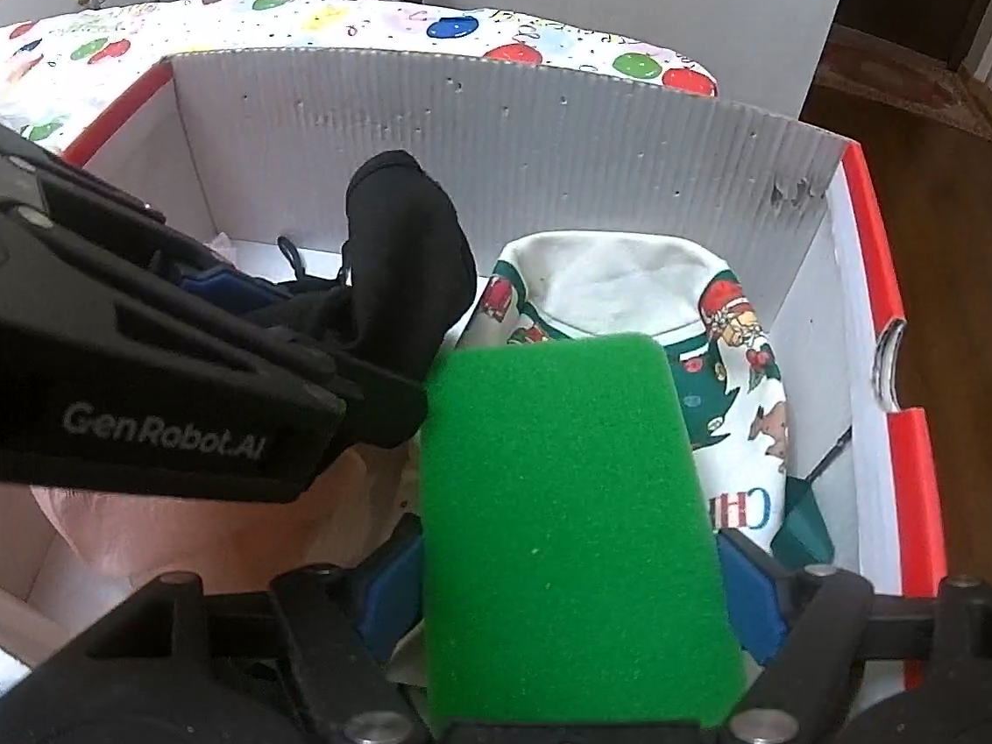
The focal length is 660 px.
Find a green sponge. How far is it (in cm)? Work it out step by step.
Pixel: (570, 576)
Endpoints: (424, 538), (710, 528)
Span in the image = √((710 - 424)² + (538 - 528)²) = 286 px
Actual span ≈ 6.2 cm
Depth = focal length × actual span / span in the image = 660 × 6.2 / 286 = 14.3 cm
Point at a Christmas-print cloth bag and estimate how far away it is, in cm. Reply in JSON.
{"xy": [570, 282], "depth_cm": 26.2}
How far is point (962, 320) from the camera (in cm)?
141.9
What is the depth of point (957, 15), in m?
2.14
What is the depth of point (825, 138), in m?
0.21
